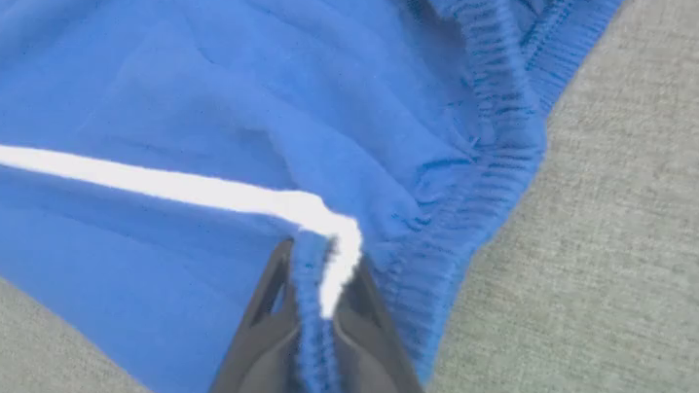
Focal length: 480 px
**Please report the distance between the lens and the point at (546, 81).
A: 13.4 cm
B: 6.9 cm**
A

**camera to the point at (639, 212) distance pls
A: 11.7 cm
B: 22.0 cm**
A

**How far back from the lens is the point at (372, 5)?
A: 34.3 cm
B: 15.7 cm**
B

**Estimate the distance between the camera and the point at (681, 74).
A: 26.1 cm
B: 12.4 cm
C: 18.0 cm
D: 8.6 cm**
B

